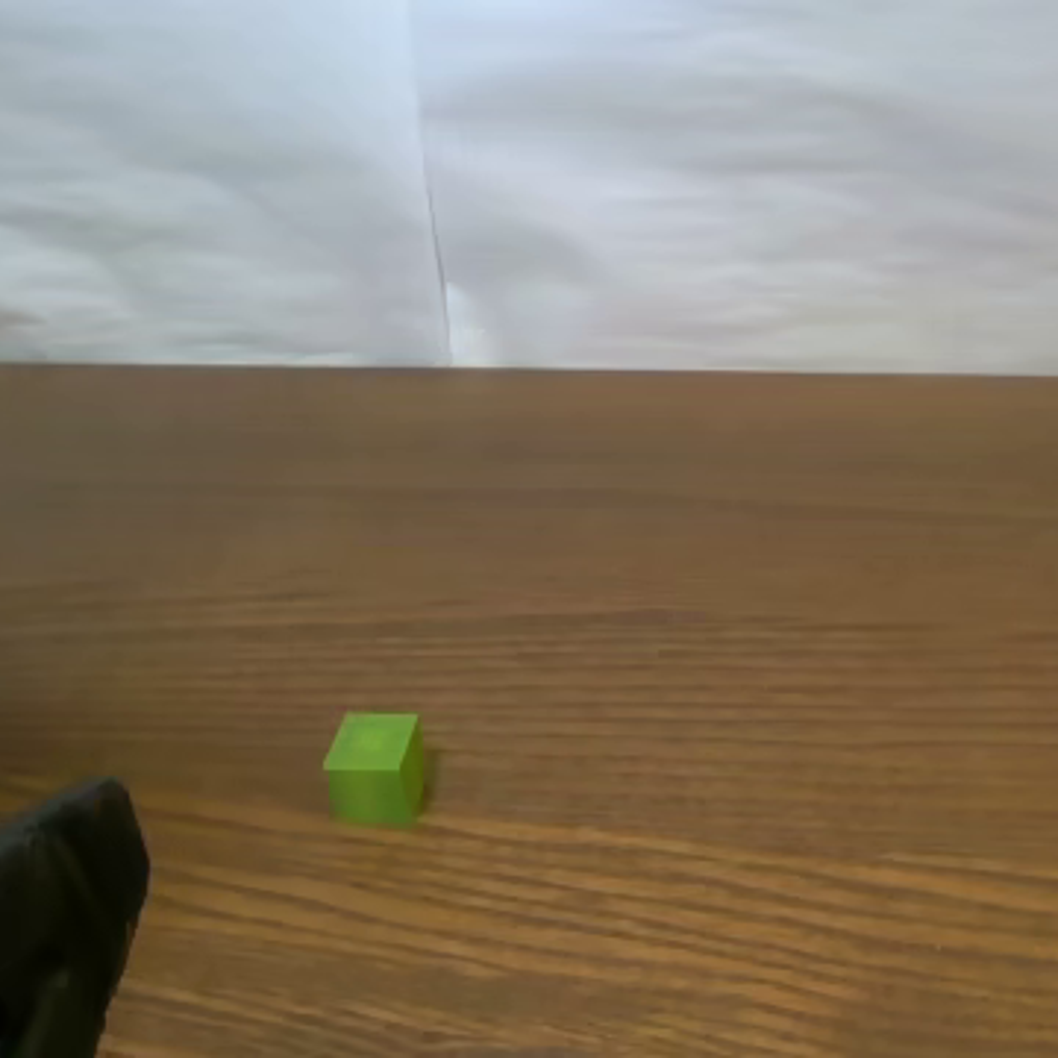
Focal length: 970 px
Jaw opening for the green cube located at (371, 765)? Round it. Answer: 3 cm.
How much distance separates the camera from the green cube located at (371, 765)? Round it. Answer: 32 cm.
